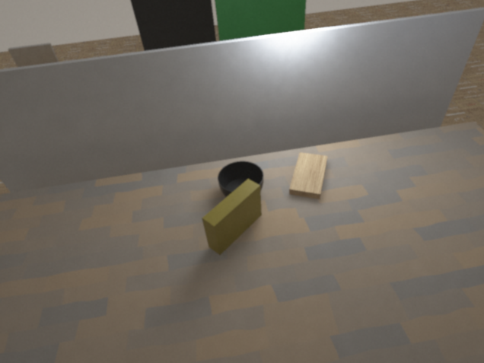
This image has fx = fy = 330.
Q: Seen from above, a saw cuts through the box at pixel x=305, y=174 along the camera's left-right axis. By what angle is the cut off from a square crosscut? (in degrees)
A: Approximately 21°
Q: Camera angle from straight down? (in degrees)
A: Approximately 47°
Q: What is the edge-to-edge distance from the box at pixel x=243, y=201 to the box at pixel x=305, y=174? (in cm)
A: Approximately 12.7 cm
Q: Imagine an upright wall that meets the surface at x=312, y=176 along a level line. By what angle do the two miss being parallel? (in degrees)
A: Approximately 90°
